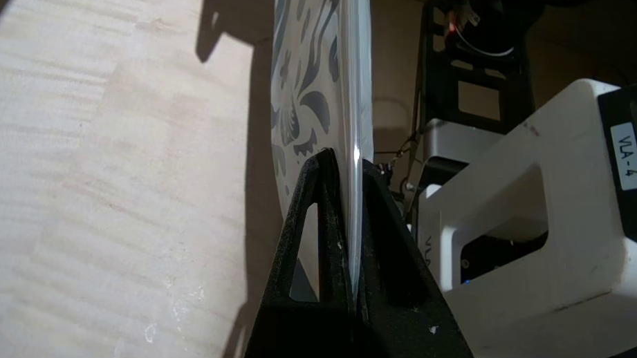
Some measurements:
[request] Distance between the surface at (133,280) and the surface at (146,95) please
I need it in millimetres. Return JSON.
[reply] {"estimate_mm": 120}
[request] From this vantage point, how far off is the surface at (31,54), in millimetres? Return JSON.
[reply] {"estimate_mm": 274}
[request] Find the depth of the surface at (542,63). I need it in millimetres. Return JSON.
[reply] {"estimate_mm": 1720}
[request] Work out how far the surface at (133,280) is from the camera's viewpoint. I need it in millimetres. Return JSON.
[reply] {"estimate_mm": 237}
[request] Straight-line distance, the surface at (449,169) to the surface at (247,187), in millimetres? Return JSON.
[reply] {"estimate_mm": 306}
